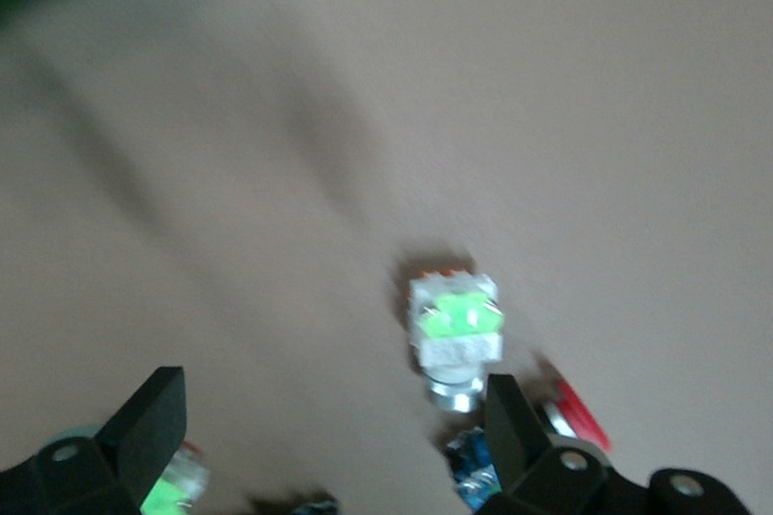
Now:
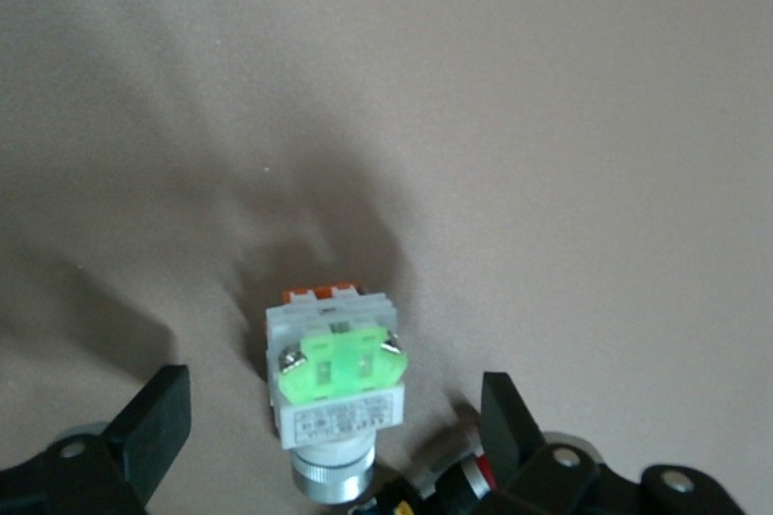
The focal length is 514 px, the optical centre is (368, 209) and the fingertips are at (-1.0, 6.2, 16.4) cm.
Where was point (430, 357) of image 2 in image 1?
[520, 324]
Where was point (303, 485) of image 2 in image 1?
[431, 397]
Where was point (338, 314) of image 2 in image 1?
[456, 285]
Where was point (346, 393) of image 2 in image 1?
[461, 333]
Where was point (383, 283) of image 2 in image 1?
[486, 269]
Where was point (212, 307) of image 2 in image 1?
[375, 279]
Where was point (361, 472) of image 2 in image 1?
[469, 392]
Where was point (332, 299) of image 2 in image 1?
[451, 276]
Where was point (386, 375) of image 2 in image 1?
[486, 324]
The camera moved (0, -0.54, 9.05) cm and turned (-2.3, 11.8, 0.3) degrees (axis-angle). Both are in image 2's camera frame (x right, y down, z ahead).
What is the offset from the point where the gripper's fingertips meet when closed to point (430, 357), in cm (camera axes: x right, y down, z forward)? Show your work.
Match in image 1: (520, 324)
Lens distortion: small
Corrected for the turn = (520, 324) rotated by (2.3, -11.8, -0.3) degrees = (410, 298)
Parallax in y = 298 - 357 = -59 px
Pixels from centre = 298 - 209 = 89 px
Depth = (focal length · move down - pixels from centre · move ahead) / parallax = (514 · (-0.54) - 89 · 9.05) / (-59) = (-277.56 - 805.45) / (-59) = -1083.01 / (-59) = 18.4 cm
Right of the camera = (x - centre x) · depth / focal length = (430 - 368) · 18.4 / 514 = 2.2 cm
Down from the camera = (y - centre y) · depth / focal length = (357 - 209) · 18.4 / 514 = 5.3 cm
Offset = (right, down, depth) - fingertips = (2.2, 5.3, 18.4) - (-1.0, 6.2, 16.4) = (3.2, -0.9, 2.0) cm
Between the fingers? no
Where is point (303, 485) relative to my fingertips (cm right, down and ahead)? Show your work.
Match in image 1: (431, 397)
Lens distortion: small
Corrected for the turn = (431, 397) rotated by (2.3, -11.8, -0.3) degrees = (325, 373)
Parallax in y = 373 - 485 = -112 px
Pixels from centre = 373 - 209 = 164 px
Depth = (focal length · move down - pixels from centre · move ahead) / parallax = (514 · (-0.54) - 164 · 9.05) / (-112) = (-277.56 - 1484.2) / (-112) = -1761.76 / (-112) = 15.7 cm
Right of the camera = (x - centre x) · depth / focal length = (303 - 368) · 15.7 / 514 = -2.0 cm
Down from the camera = (y - centre y) · depth / focal length = (485 - 209) · 15.7 / 514 = 8.4 cm
Offset = (right, down, depth) - fingertips = (-2.0, 8.4, 15.7) - (-1.0, 6.2, 16.4) = (-1.0, 2.2, -0.7) cm
Between the fingers? no
